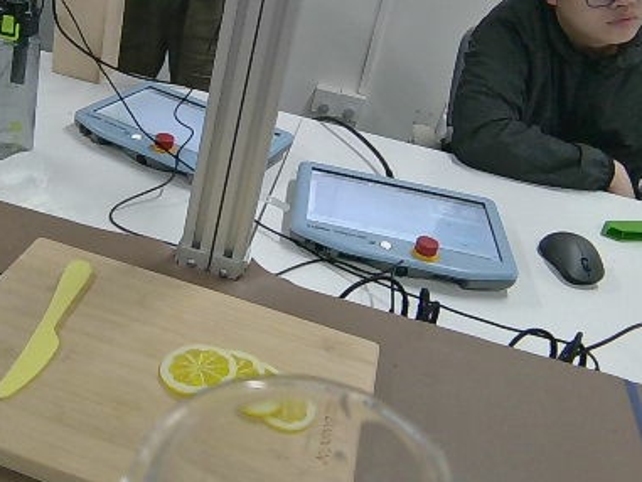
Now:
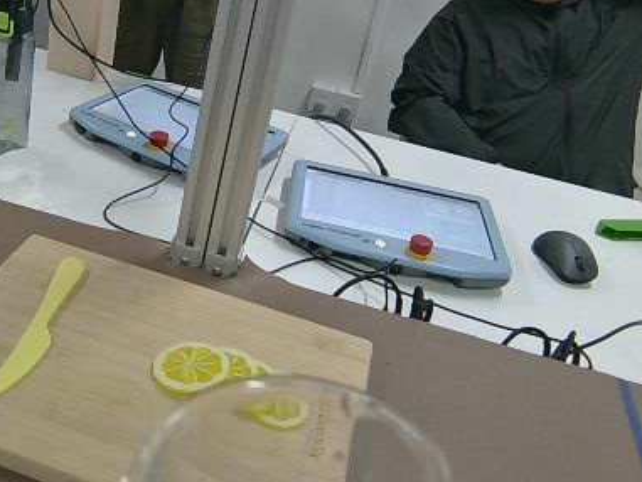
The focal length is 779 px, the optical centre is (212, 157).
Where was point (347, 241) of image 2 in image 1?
[353, 243]
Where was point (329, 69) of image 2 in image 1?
[333, 70]
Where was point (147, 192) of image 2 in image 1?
[152, 195]
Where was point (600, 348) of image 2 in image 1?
[607, 349]
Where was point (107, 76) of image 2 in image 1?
[111, 78]
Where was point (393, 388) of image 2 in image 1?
[398, 390]
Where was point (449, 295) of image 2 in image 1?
[454, 297]
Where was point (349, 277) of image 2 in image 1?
[355, 279]
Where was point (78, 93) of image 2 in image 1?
[83, 95]
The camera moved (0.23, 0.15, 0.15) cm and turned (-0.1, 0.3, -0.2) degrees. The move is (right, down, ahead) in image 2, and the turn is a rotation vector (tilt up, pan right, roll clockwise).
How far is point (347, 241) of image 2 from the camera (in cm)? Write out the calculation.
Match in image 1: (353, 243)
Lens distortion: small
With the camera's turn undone = (353, 243) rotated by (0.1, -0.3, 0.2) degrees = (348, 242)
Shift in x = 348 − 347 = 1 px, too small to triangulate
Estimated depth ≈ 100.6 cm
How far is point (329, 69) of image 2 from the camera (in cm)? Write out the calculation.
Match in image 1: (333, 70)
Lens distortion: small
With the camera's turn undone = (333, 70) rotated by (0.1, -0.3, 0.2) degrees = (329, 69)
Shift in x = 329 − 329 = 0 px, too small to triangulate
Estimated depth ≈ 265.8 cm
